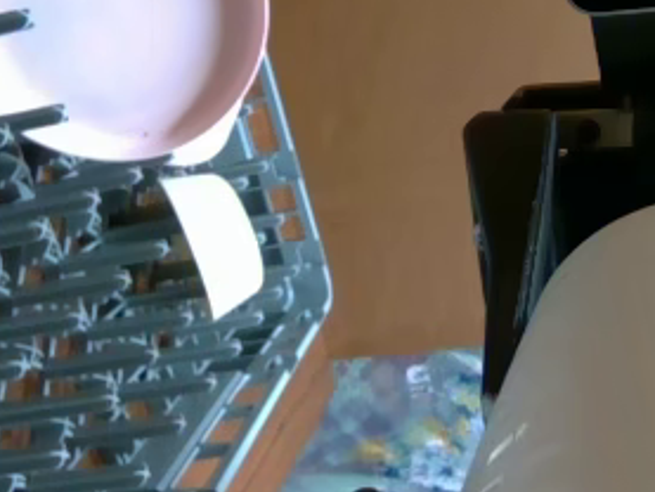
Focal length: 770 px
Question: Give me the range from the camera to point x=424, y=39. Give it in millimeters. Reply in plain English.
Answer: The depth of point x=424, y=39 is 907 mm.

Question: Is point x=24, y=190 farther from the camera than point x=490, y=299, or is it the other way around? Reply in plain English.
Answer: Measured from the camera, the farther of point x=24, y=190 and point x=490, y=299 is point x=24, y=190.

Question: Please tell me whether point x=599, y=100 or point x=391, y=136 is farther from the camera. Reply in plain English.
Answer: When point x=599, y=100 and point x=391, y=136 are compared by camera distance, the farther is point x=391, y=136.

